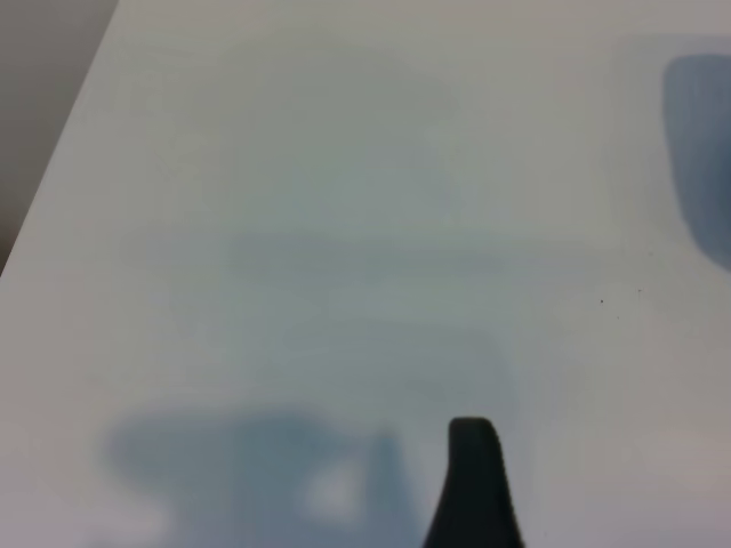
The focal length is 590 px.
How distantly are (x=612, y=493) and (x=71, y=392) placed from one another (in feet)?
0.821

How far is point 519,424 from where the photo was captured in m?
0.273

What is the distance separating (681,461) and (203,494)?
0.212 metres

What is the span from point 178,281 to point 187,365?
49 mm

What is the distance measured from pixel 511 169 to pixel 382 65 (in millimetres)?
118

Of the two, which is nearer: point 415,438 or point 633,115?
point 415,438

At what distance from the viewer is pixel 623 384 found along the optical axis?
285 mm

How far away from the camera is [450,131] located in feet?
1.215

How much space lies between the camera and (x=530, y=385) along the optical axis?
28.3cm

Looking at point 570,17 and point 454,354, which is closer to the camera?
point 454,354

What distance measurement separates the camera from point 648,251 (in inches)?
12.82

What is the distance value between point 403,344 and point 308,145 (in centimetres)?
14.3

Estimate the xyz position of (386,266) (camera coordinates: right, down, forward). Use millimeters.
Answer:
(7, 4, 318)

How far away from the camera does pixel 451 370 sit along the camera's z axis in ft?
0.941

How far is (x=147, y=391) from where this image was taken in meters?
0.280

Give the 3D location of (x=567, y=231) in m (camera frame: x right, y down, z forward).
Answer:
(0.109, -0.016, 0.331)

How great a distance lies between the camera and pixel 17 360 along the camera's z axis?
0.288 meters

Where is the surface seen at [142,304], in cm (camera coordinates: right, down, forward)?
(-11.8, 2.3, 30.5)

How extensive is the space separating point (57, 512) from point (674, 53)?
0.453 m

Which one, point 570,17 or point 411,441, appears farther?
point 570,17

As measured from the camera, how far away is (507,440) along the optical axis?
0.885 ft
